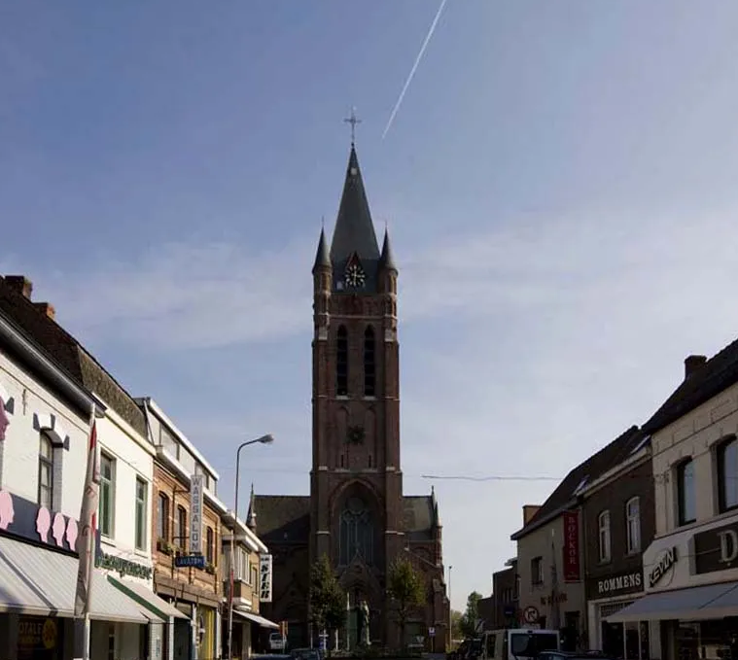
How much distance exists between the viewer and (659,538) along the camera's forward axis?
28466 millimetres

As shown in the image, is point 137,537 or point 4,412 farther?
point 137,537

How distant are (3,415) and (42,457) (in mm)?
5880

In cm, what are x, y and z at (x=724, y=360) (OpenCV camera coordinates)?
(940, 80, 2929)

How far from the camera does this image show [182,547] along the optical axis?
35.0 metres

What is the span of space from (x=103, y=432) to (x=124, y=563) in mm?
3668

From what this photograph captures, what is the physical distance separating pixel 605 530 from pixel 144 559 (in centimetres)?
1505

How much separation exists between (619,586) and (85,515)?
65.0 feet

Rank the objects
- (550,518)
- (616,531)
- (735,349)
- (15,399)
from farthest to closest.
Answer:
(550,518), (616,531), (735,349), (15,399)

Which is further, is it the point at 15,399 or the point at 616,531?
the point at 616,531

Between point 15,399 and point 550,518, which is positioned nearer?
point 15,399

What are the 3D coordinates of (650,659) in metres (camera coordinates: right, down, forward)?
(7.43, 8.69, 29.16)

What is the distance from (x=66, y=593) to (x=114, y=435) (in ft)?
20.4

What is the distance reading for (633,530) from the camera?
32.2 metres

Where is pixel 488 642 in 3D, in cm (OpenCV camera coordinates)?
(364, 951, 3376)

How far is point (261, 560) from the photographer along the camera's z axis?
67683mm

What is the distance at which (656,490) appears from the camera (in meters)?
29.0

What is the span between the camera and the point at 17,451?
65.1 ft

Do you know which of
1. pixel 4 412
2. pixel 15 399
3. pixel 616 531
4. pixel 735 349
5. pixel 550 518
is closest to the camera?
pixel 4 412

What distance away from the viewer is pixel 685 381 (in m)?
34.4

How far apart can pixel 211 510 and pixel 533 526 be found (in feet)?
47.7

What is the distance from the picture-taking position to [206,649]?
140 ft

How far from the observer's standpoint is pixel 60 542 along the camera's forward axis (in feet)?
72.0
